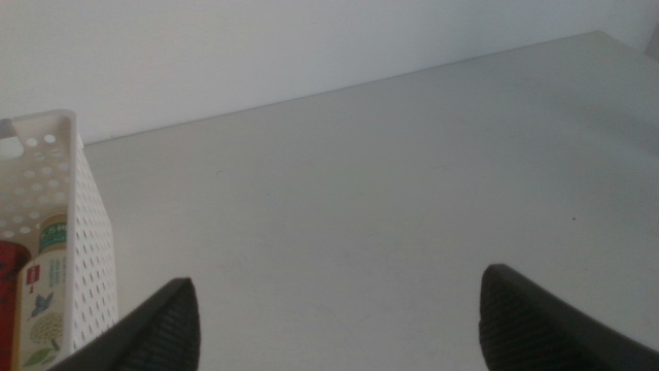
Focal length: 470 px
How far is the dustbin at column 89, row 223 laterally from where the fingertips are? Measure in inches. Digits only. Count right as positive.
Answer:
-7.9
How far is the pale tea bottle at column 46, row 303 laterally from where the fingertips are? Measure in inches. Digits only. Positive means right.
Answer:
-8.9
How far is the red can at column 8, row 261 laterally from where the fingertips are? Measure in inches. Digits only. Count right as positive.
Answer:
-11.9
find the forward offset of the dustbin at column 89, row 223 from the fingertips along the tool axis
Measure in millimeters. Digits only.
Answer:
248
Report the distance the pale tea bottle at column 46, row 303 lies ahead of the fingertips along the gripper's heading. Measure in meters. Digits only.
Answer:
0.210
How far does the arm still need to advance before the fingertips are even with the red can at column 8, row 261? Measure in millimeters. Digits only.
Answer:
280
